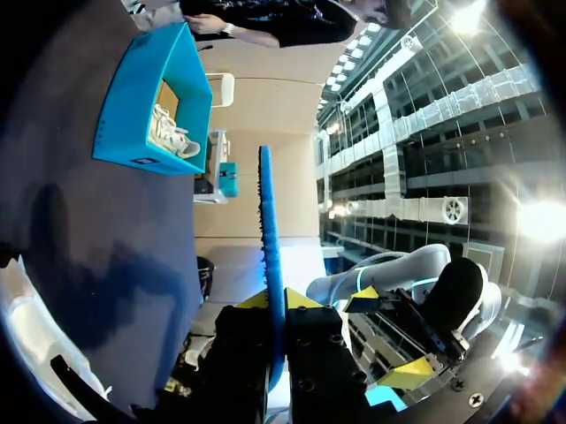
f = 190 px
Can you tell how far the point at (282, 188) is from the camera, in metres? Round it. Leave out the unit.
2.4

Could you work out the distance between the point at (180, 135) and the point at (398, 136), in metres? Round it. Leave out the unit.
4.5

What distance is the point at (398, 136) from the camera at, in metres? Round it. Leave out the unit.
3.4

Distance from camera to the point at (387, 343): does it exceed 1.6 m? Write 1 for yes and 0 for no.
1

Out of the point at (415, 131) and the point at (252, 100), which is closer in?
point at (252, 100)

Let me know the depth of the point at (180, 135). I need it in metres. Round it. Leave out the unit.
0.4

Does the point at (386, 75) sit beyond the 7 m mark from the camera? Write 1 for yes and 0 for no.
0

Give me the direct distance from the point at (387, 343) to the point at (415, 131). I need it in metres. Round it. Leave out the unit.
5.6

